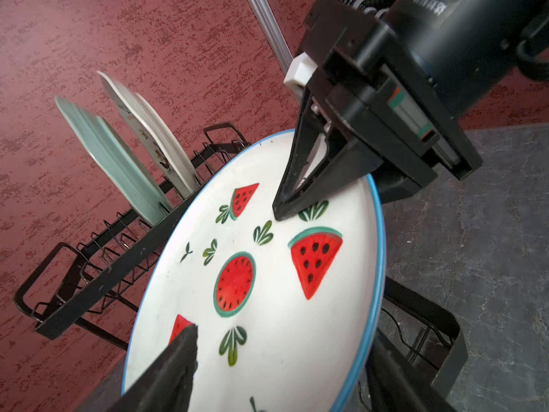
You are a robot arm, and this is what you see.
(1) nearer the camera? the surface at column 327, row 334 or the surface at column 532, row 101
Solution: The surface at column 327, row 334
(2) Measured from the camera, is the surface at column 58, row 22 farther than the surface at column 162, row 145?
Solution: Yep
(3) Which is closer: the surface at column 370, row 197, the surface at column 186, row 250?
Solution: The surface at column 370, row 197
(4) how far the surface at column 186, row 250 from the surface at column 58, row 22
Round it.
Solution: 21 inches
(5) What's the camera's distance to the surface at column 497, row 287? Round it.
Solution: 10 inches
